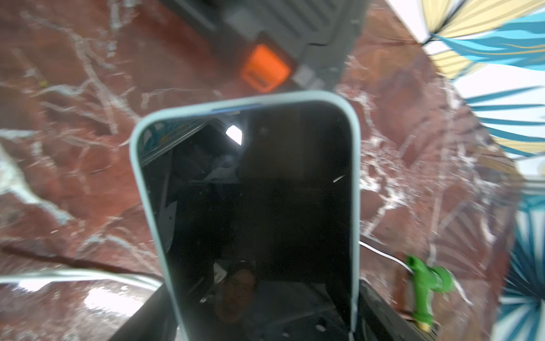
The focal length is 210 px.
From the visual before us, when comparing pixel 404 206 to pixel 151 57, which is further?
pixel 404 206

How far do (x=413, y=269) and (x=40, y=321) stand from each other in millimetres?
485

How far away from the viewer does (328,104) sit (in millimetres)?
65

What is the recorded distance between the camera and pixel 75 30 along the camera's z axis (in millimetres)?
184

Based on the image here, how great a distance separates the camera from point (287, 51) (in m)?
0.193

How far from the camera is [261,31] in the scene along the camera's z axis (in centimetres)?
18.2

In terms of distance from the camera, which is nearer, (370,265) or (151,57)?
(151,57)

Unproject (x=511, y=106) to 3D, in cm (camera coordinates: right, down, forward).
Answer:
(49.4, -12.5, 46.4)

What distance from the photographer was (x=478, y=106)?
0.494m

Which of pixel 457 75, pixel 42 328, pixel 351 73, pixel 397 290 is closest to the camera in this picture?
pixel 42 328

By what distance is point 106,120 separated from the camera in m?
0.195

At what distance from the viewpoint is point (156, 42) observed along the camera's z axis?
213 millimetres

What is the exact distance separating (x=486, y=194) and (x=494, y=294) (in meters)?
0.223

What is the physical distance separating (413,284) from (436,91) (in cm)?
33.7

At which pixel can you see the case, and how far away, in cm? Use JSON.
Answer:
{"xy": [289, 8], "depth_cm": 19.2}

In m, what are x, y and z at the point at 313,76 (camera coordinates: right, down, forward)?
(0.039, -0.084, 0.206)

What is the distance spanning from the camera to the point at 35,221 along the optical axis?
0.173 meters

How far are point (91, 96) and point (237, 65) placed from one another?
5.49 inches
